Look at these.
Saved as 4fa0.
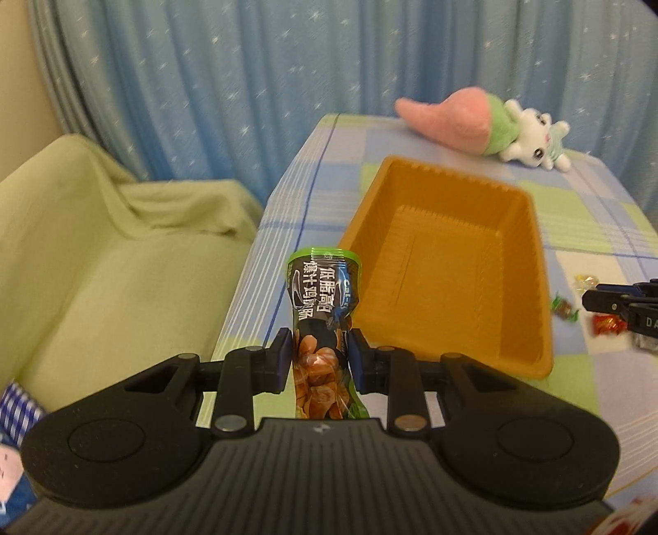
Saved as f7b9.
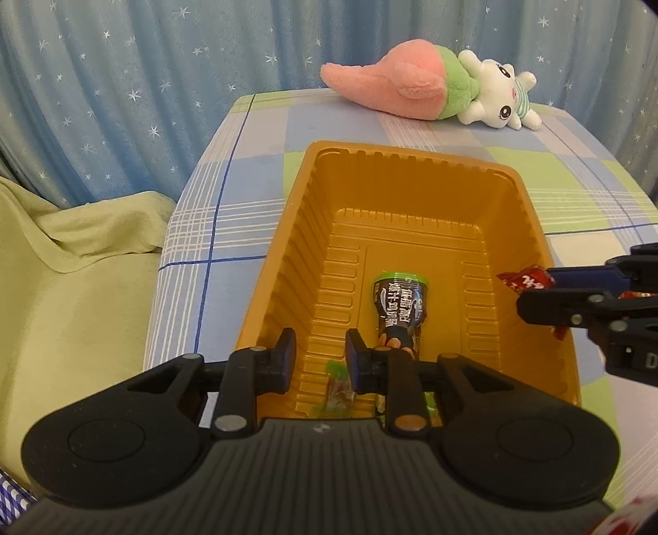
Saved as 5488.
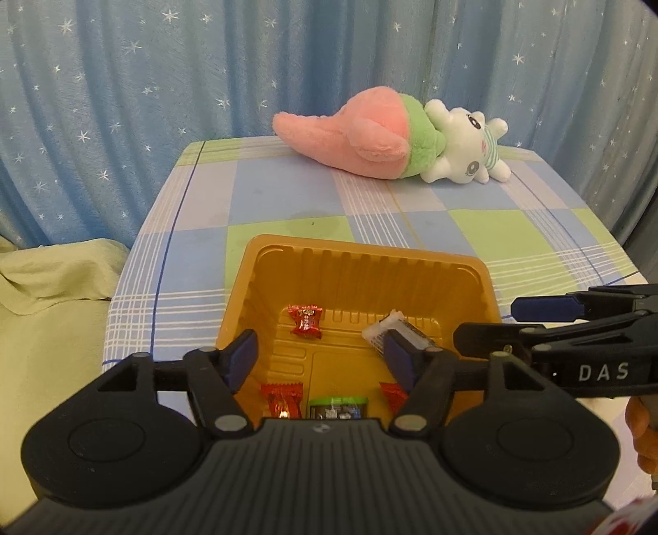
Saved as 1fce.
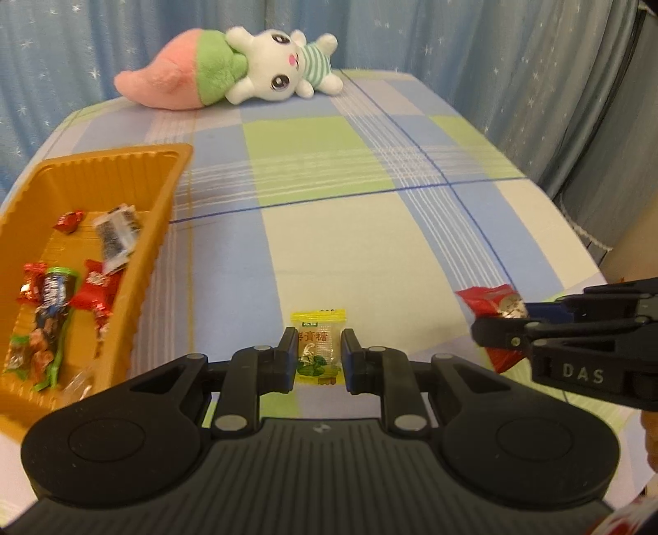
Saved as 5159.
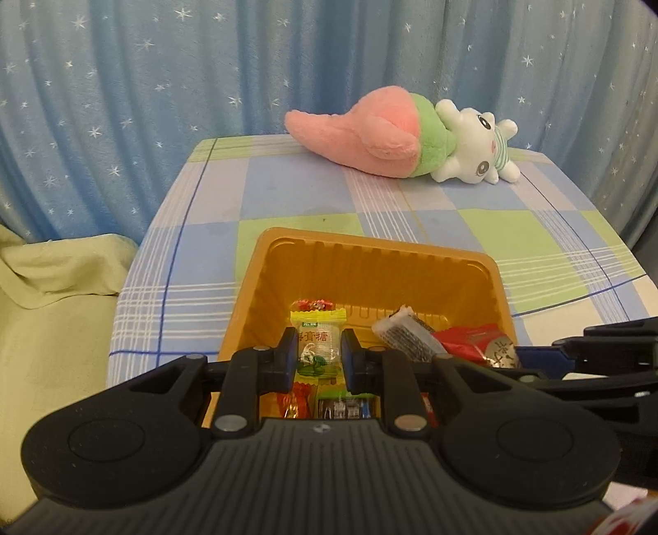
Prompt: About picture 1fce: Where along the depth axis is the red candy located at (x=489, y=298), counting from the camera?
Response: 175 millimetres

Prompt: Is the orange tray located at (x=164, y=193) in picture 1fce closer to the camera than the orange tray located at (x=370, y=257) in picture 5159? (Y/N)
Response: Y

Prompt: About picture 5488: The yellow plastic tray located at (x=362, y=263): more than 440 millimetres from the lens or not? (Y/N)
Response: N

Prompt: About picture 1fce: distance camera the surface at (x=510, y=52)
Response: 572 millimetres

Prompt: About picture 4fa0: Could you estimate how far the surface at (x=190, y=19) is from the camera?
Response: 599 millimetres

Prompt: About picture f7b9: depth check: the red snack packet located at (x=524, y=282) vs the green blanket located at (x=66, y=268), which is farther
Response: The green blanket

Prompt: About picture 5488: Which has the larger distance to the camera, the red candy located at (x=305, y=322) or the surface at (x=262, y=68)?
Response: The surface at (x=262, y=68)

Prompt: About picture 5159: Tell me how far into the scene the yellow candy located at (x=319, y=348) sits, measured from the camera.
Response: 149 millimetres

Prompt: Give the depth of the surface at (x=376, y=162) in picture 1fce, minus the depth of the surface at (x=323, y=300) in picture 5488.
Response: 69 millimetres

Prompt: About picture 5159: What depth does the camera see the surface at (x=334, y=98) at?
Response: 590 millimetres

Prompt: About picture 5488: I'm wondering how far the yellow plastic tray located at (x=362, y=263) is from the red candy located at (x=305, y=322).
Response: 70 millimetres

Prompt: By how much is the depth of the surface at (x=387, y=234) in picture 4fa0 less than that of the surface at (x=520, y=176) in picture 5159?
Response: 98 millimetres

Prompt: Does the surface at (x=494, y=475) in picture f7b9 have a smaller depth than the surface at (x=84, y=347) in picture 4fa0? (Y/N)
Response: Y

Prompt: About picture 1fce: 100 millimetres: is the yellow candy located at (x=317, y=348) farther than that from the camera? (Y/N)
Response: Y

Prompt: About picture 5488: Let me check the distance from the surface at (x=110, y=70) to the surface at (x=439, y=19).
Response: 656 millimetres

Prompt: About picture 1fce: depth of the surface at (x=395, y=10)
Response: 503 millimetres

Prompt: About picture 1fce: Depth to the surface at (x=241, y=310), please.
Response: 228 millimetres

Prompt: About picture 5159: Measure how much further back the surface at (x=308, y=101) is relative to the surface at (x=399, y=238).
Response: 222 millimetres

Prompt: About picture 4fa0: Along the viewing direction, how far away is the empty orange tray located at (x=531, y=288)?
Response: 255 millimetres

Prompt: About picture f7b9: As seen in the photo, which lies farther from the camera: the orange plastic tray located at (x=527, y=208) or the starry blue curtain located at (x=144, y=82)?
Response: The starry blue curtain

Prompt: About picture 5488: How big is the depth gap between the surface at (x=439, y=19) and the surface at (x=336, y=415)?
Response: 214 millimetres

